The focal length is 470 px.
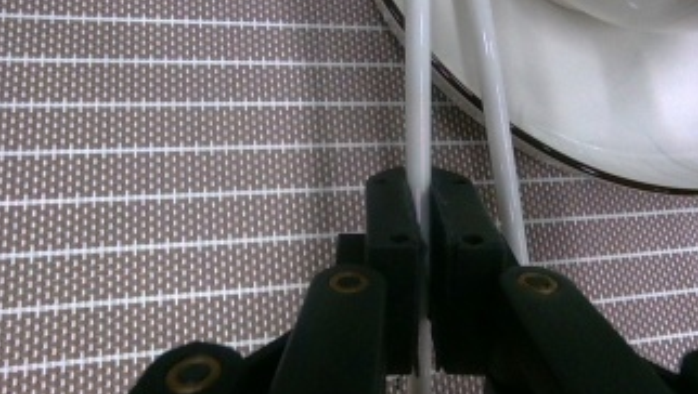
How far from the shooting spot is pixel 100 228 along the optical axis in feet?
0.39

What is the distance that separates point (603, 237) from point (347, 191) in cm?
8.1

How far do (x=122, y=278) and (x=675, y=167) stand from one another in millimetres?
152

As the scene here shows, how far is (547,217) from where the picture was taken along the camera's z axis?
141 mm

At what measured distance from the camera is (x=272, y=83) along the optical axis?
0.14 m

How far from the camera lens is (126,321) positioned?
115mm

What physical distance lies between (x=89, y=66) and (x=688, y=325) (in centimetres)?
19.0

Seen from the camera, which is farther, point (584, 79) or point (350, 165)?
point (584, 79)

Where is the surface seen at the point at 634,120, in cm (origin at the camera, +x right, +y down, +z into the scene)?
(9.5, -2.6, 15.1)

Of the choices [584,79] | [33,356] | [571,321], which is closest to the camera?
[571,321]

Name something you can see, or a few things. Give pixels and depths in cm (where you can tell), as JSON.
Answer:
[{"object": "plate", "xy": [579, 161]}, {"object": "striped placemat", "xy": [126, 146], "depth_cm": 12.4}]

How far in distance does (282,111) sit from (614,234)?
109mm

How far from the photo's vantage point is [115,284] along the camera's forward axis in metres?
0.12

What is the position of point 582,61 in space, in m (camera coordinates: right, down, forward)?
(0.080, -0.046, 0.157)

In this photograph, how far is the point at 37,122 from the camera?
0.399 ft

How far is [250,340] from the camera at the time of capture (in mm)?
119

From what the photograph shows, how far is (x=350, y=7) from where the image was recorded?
14.5 cm

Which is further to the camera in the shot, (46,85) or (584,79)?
(584,79)
